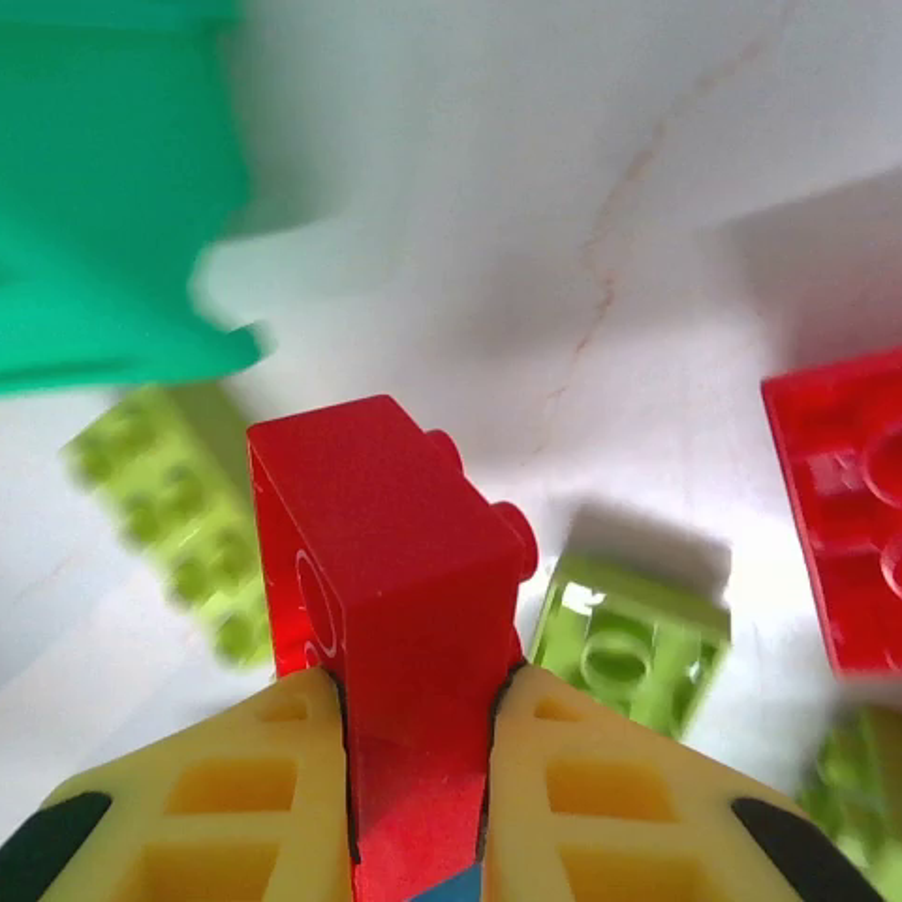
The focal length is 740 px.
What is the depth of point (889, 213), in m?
0.102
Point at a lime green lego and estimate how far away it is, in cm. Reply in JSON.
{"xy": [634, 639], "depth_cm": 13.6}
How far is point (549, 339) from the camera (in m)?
0.127
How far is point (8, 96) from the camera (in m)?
0.080
